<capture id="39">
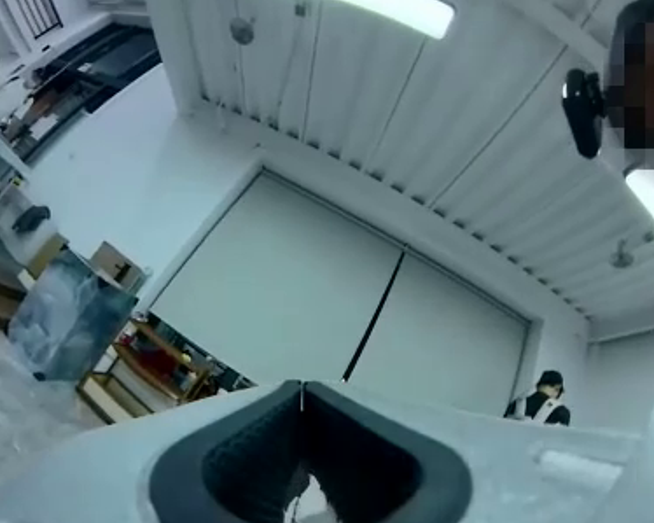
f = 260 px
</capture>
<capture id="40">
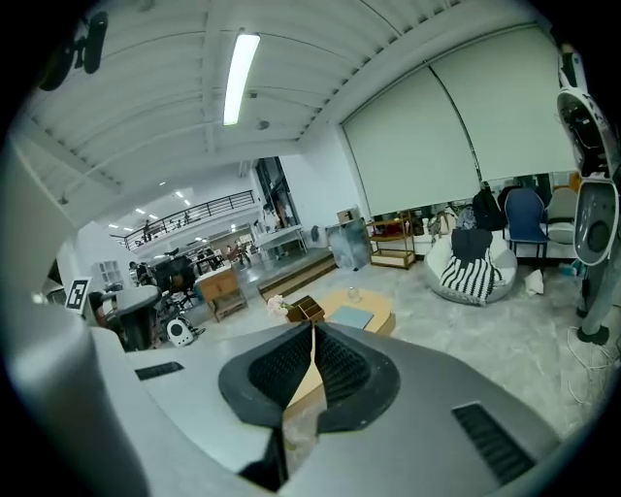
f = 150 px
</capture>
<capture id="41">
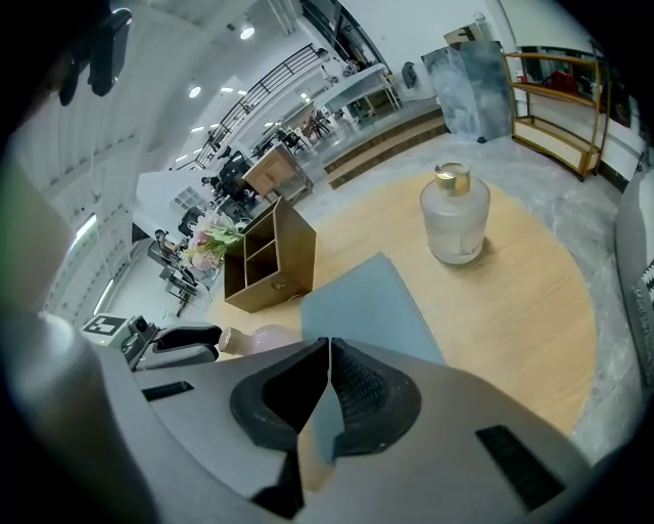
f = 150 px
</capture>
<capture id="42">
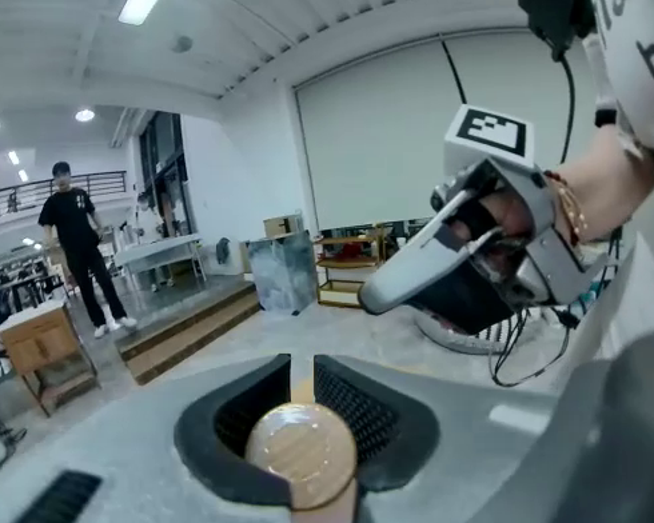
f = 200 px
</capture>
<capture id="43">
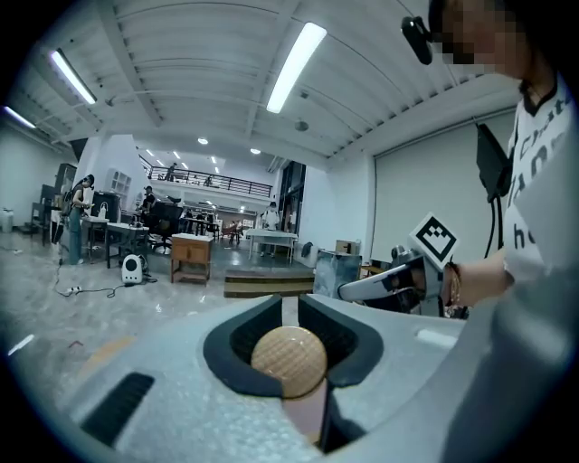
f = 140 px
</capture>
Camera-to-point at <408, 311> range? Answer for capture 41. 0.15 m
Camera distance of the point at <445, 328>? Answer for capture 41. 0.12 m
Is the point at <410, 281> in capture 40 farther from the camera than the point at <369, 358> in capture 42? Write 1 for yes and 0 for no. 1
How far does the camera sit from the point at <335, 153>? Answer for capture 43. 2.85 m
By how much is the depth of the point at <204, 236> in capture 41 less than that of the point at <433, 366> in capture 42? 0.82 m
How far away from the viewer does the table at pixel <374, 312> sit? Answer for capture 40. 0.72 m
